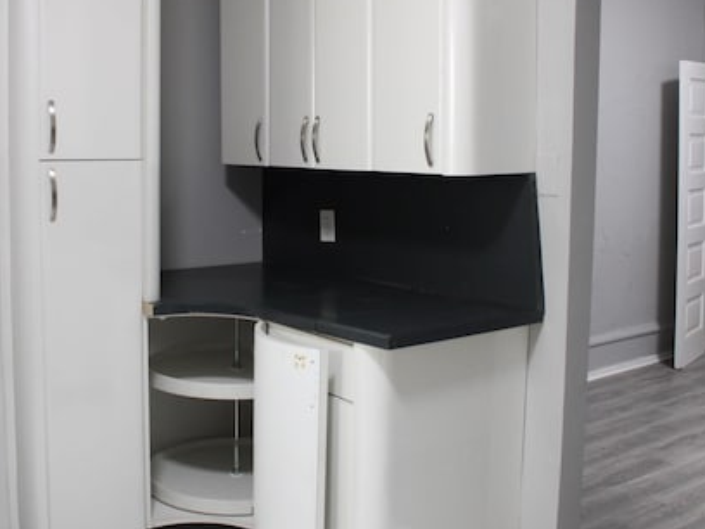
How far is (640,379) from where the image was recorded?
5.27 metres

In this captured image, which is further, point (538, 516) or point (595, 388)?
point (595, 388)

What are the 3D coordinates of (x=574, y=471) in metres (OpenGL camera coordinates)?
(0.68, -0.64, -2.87)

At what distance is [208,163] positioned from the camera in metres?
3.60

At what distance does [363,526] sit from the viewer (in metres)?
2.54

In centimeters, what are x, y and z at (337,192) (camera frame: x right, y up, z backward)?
(-6, 27, -347)

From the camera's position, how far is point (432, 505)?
2.66 meters

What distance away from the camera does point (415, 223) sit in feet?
10.4

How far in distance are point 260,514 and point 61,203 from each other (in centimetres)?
110

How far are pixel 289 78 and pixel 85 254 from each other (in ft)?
3.02

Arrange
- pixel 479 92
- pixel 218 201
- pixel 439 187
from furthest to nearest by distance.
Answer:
1. pixel 218 201
2. pixel 439 187
3. pixel 479 92

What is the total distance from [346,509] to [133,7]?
163 centimetres

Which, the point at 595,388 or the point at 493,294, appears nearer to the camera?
the point at 493,294

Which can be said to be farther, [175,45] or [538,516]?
[175,45]

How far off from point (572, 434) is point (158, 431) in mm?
1571

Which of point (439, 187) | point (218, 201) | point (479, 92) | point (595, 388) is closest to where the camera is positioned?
point (479, 92)

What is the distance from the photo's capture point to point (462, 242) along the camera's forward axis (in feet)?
9.85

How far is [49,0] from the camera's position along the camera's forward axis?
8.53 feet

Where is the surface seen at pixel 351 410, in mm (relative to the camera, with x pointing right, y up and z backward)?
(-4, -403, -2535)

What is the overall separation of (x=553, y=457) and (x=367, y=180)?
118 centimetres

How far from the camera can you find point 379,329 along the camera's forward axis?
8.13 ft

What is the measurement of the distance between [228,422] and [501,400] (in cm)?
131

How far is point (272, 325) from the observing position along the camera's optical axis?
2.83 metres
